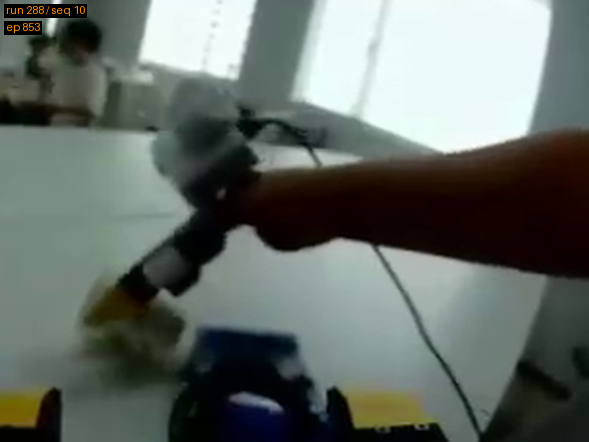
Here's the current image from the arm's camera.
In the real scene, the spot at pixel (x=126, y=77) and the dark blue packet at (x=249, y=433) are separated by 3291 mm, point to point.
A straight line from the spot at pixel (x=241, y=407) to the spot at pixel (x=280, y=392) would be 31 mm long.
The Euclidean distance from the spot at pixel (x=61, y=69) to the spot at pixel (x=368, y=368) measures 2376 mm.
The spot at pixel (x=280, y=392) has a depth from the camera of 287 mm.
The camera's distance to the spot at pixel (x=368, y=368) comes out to 441 mm.
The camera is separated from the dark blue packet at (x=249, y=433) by 270 mm.
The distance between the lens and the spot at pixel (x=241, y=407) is 275 mm.
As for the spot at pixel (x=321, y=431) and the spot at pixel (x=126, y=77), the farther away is the spot at pixel (x=126, y=77).
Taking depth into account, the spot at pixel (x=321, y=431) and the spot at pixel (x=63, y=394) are 199 mm apart.
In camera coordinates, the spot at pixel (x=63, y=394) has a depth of 262 mm.
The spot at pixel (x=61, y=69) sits 2032 mm from the camera.
